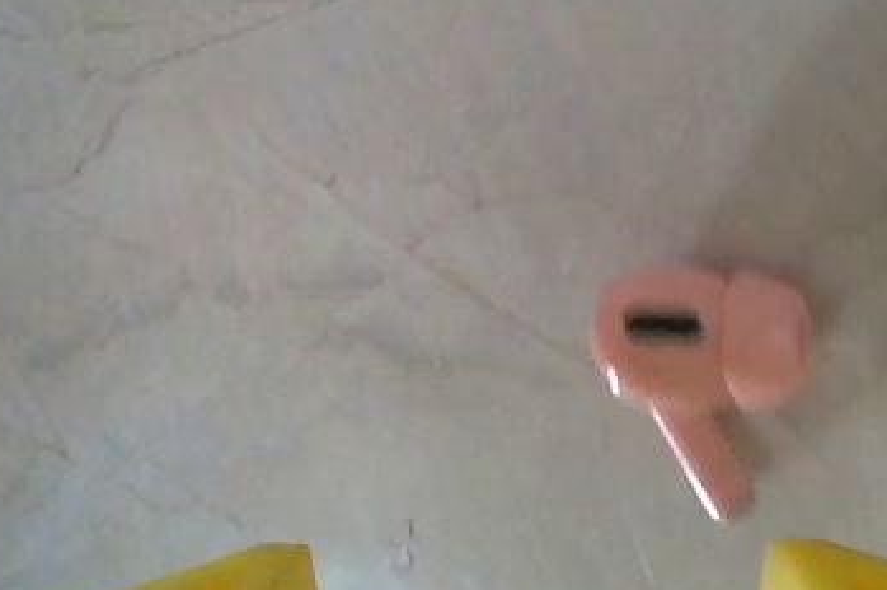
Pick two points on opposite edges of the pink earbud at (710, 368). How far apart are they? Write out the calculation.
Physical size ~ 2.0 cm
Endpoints: (653, 414), (798, 298)
Size in the image = sqrt((798 - 653)**2 + (414 - 298)**2) = 186 px
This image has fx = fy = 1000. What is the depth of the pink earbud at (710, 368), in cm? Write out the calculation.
Distance from the camera = focal length * physical size / size in the image = 1000 * 2.0 / 186 = 10.8 cm
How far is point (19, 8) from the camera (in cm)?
15.9
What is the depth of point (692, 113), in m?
0.105
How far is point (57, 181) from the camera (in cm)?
17.0
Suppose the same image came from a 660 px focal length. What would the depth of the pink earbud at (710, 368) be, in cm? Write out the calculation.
Distance from the camera = focal length * physical size / size in the image = 660 * 2.0 / 186 = 7.1 cm
